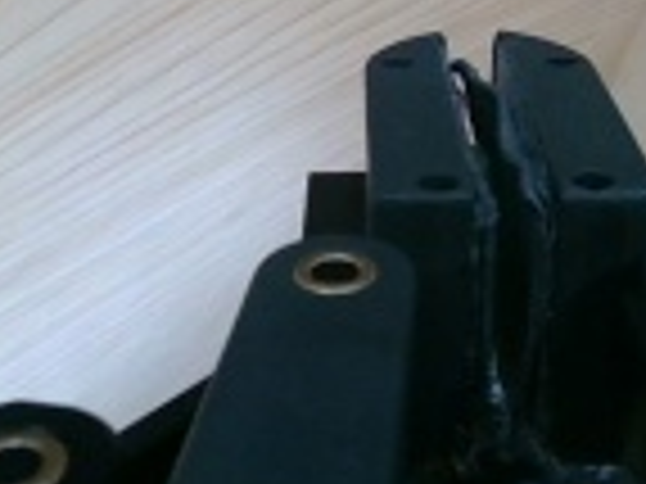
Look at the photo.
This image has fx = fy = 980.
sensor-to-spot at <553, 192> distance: 86mm.
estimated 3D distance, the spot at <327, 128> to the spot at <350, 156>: 8mm.
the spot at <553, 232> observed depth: 85mm.
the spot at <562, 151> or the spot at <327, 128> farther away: The spot at <327, 128>.
